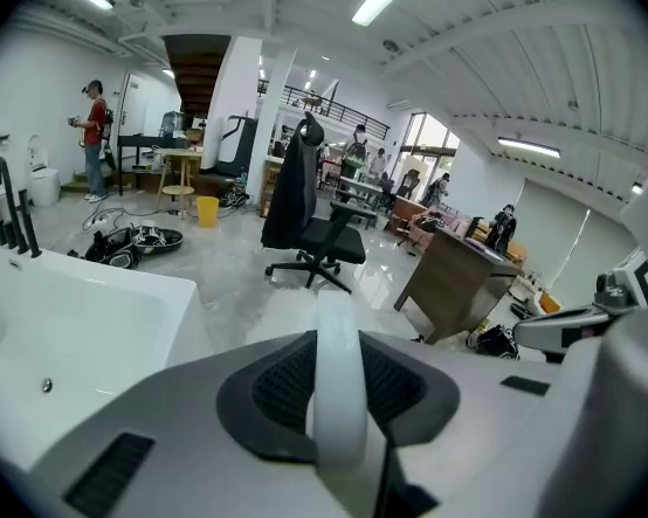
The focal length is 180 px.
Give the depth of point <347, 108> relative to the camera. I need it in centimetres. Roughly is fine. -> Around 548 centimetres
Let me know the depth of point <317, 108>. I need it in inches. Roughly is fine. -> Around 213 inches
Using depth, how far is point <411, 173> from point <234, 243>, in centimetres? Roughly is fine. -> Around 362 centimetres
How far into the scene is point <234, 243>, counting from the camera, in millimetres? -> Around 1539 millimetres
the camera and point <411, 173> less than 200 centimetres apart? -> Nope
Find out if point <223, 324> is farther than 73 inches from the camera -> Nope
